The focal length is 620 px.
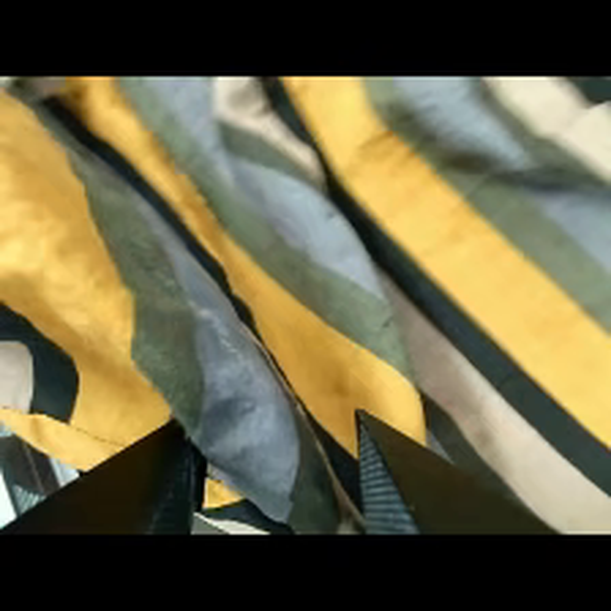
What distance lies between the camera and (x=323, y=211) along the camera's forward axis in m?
0.259

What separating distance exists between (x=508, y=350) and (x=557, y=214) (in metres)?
0.055

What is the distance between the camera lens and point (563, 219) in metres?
0.240

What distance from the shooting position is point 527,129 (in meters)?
0.241

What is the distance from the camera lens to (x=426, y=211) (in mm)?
259

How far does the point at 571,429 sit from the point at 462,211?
95 millimetres

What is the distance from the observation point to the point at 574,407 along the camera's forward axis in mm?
238

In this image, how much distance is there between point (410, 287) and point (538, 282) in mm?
49

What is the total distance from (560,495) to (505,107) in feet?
0.495

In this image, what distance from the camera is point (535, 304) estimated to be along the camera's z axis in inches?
9.59

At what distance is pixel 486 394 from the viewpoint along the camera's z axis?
9.86 inches

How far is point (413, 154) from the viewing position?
261 millimetres

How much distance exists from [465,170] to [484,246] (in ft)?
0.105

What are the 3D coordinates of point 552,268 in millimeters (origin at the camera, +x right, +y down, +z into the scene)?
(110, -27, 241)

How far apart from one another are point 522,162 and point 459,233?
3.5 cm

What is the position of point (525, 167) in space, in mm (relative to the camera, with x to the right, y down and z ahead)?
(100, -67, 243)

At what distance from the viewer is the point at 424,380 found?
0.260m

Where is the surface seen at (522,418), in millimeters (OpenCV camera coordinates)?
(100, 31, 245)
